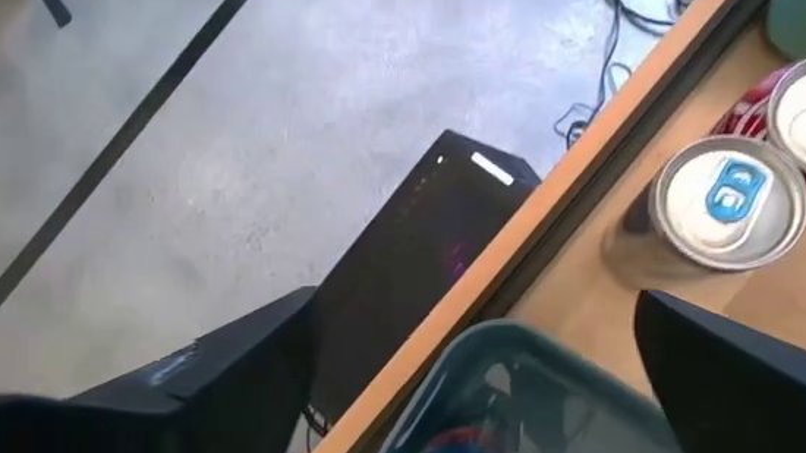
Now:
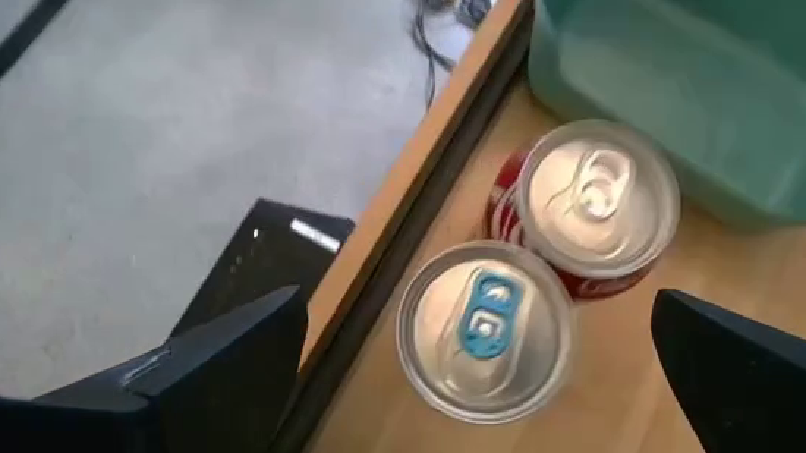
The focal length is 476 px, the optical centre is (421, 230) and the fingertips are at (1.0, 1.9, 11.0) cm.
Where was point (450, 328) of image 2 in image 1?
[699, 197]
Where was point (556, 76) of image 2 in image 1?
out of view
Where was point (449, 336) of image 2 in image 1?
[697, 202]
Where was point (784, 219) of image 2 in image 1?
out of view
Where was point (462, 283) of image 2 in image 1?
[712, 166]
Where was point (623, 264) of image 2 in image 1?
out of view
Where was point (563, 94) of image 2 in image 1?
out of view
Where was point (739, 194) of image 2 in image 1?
out of view
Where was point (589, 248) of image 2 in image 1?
out of view
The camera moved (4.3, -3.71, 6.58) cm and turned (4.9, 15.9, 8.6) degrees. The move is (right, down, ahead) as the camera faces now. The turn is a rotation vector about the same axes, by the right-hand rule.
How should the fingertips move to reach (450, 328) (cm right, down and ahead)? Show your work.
Same point in image 1: (699, 197)
Lens distortion: small
Corrected for the turn = (699, 197) rotated by (-4.9, -15.9, -8.6) degrees = (539, 212)
Disparity in y = 212 - 328 = -116 px
Pixels from centre = 212 - 230 = -18 px
Depth = (focal length × move down - pixels from centre × move ahead) / disparity = (476 × (-3.71) - (-18) × 6.58) / (-116) = (-1765.96 - (-118.44)) / (-116) = -1647.52 / (-116) = 14.2 cm
Right of the camera = (x - centre x) × depth / focal length = (450 - 421) × 14.2 / 476 = 0.9 cm
Down from the camera = (y - centre y) × depth / focal length = (328 - 230) × 14.2 / 476 = 2.9 cm
From the fingertips = (right, down, depth) - fingertips = (0.9, 2.9, 14.2) - (1.0, 1.9, 11.0) = (-0.1, 1.0, 3.2) cm
Between the fingers? no
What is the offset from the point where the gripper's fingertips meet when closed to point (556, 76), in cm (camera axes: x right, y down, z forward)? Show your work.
Same point in image 1: out of view, so can't triangulate
Depth by eye ≈ 26.1 cm
Right of the camera = (x - centre x) × depth / focal length = (556 - 421) × 26.1 / 476 = 7.4 cm
Down from the camera = (y - centre y) × depth / focal length = (76 - 230) × 26.1 / 476 = -8.4 cm
From the fingertips = (right, down, depth) - fingertips = (7.4, -8.4, 26.1) - (1.0, 1.9, 11.0) = (6.4, -10.3, 15.1) cm
Between the fingers? no
